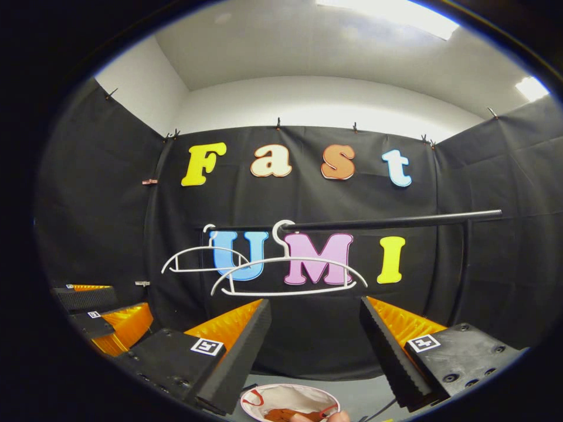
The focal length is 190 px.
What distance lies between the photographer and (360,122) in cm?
119.5

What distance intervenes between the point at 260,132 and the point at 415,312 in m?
1.610

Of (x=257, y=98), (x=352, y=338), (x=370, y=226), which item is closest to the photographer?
(x=370, y=226)

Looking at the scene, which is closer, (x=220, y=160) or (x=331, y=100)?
(x=220, y=160)

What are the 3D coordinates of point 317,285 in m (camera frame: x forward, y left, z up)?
(0.856, -0.169, -0.425)

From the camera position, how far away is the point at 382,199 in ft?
3.110

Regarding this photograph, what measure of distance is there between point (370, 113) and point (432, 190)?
0.876 meters

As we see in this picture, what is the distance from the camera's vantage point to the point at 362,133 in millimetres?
1092

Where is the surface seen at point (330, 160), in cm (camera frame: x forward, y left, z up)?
(102.4, -27.5, 33.2)

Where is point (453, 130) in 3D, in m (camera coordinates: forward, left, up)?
(1.219, -1.827, 1.068)

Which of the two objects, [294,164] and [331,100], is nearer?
[294,164]

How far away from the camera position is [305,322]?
82.3 centimetres

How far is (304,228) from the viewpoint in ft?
1.231

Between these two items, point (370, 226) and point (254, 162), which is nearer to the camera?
point (370, 226)

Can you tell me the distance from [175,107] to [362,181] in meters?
1.464

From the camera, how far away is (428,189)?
0.940 meters

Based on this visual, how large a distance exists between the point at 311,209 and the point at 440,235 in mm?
831

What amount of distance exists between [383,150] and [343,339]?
4.468 ft

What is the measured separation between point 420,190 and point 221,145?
127.9 centimetres

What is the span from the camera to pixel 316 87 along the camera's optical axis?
124.5 cm

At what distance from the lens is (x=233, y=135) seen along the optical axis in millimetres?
1056

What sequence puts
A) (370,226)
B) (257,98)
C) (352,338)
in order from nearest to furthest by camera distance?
1. (370,226)
2. (352,338)
3. (257,98)

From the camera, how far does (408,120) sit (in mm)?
1235
